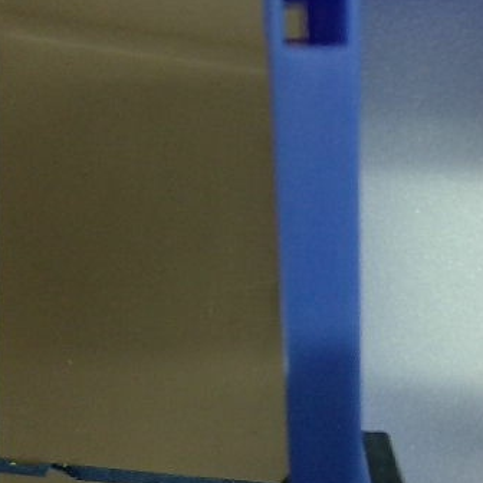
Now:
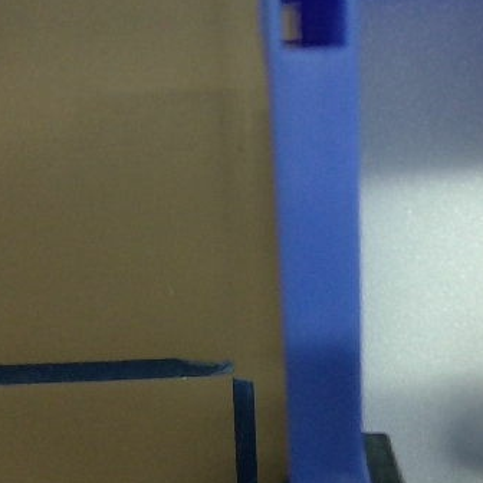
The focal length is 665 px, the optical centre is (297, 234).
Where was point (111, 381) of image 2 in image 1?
out of view
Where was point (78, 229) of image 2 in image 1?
out of view
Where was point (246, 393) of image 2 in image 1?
out of view
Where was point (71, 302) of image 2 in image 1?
out of view
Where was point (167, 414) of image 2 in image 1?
out of view
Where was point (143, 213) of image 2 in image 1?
out of view
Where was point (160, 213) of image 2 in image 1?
out of view
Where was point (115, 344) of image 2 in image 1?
out of view
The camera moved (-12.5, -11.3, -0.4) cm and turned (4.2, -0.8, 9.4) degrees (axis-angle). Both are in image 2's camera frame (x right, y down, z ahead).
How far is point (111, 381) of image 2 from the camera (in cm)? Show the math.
Match in image 1: out of view, so can't triangulate
Depth by eye ≈ 30.8 cm
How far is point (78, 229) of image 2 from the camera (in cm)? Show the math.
Match in image 1: out of view, so can't triangulate
Depth by eye ≈ 28.9 cm
